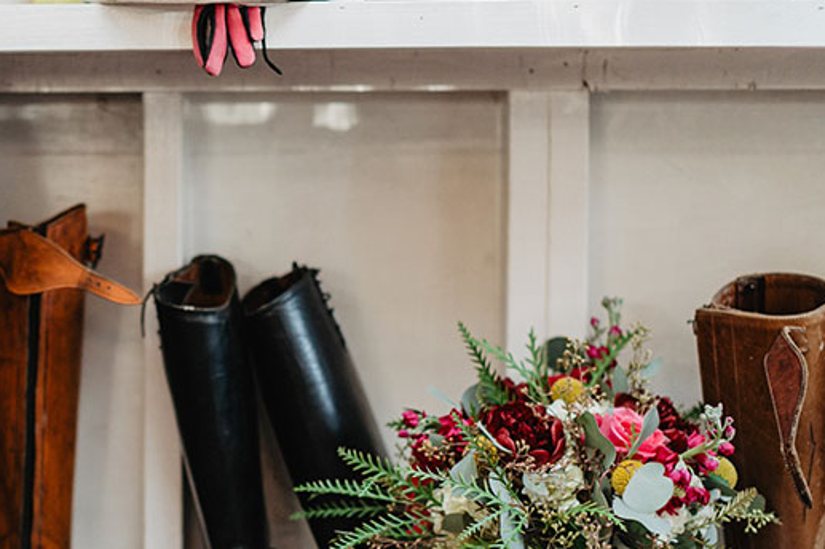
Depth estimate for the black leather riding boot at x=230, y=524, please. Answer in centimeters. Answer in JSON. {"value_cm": 151.5}
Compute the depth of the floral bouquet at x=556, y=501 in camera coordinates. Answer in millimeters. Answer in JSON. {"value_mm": 1330}
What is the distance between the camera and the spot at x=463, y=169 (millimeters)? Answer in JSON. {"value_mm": 1598}
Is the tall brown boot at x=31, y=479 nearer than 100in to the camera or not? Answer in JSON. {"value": true}
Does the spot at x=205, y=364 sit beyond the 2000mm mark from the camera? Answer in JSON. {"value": false}
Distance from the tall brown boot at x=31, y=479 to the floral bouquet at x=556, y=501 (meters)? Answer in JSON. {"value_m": 0.484}
